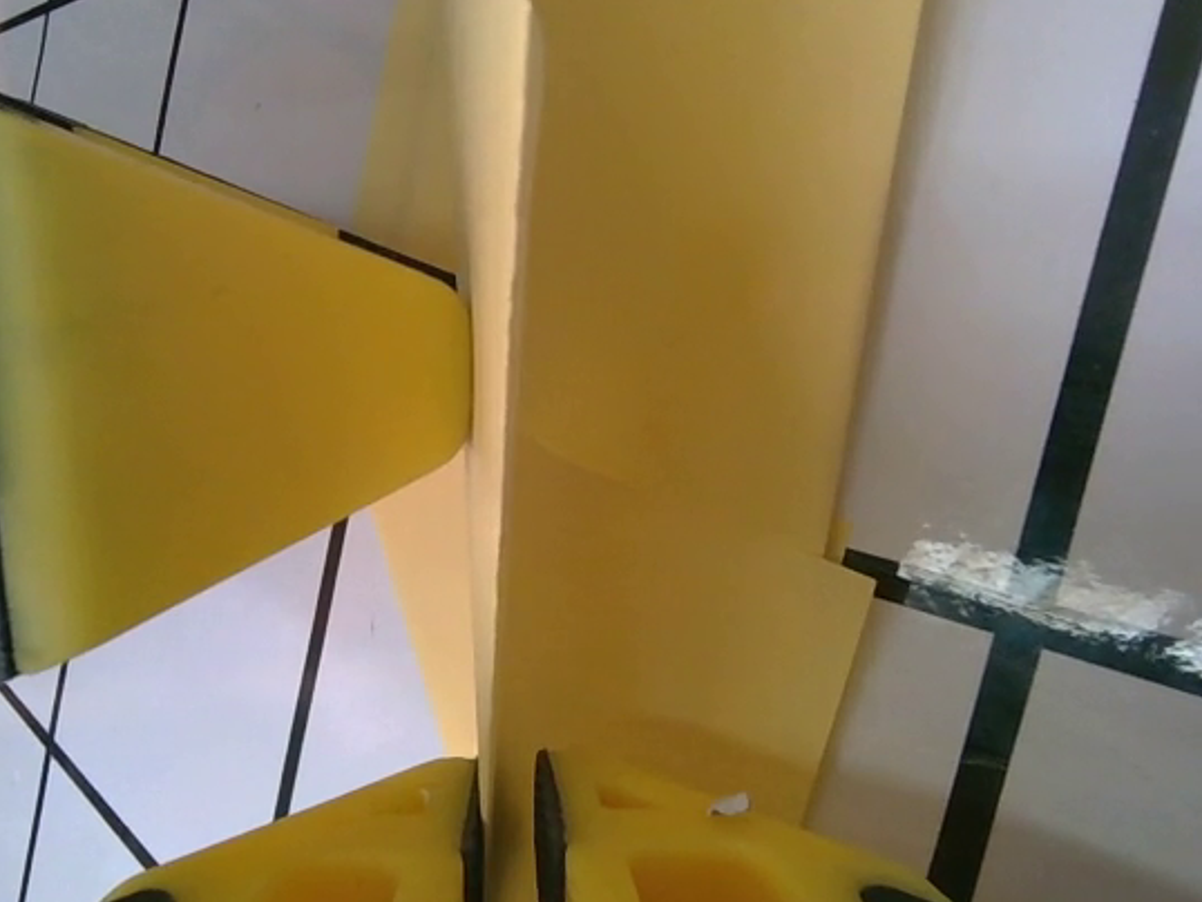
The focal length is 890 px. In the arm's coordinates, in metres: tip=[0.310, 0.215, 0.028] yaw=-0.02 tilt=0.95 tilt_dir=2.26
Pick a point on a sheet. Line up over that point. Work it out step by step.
Sheet: at (698, 336)
Going straight down, the gripper lands at: (514, 803)
Gap right in the picture ≈ 0.019 m
Gap up in the picture ≈ 0.048 m
Picture right, in the arm's axes = (cos(yaw), sin(yaw)) = (cos(-0.02), sin(-0.02)) = (1.000, -0.020)
Picture up, in the arm's axes = (-sin(yaw), cos(yaw)) = (0.020, 1.000)
Move = gap right · picture right + gap up · picture up = 0.019 · (1.000, -0.020) + 0.048 · (0.020, 1.000) = (0.020, 0.048) m
Target = tip + move = (0.310, 0.215) + (0.020, 0.048) = (0.330, 0.263) m
Length of the move = √(0.020² + 0.048²) = 0.052 m
Lined up to begin with (within 0.02 m)? 0.052 ≥ 0.02, so no
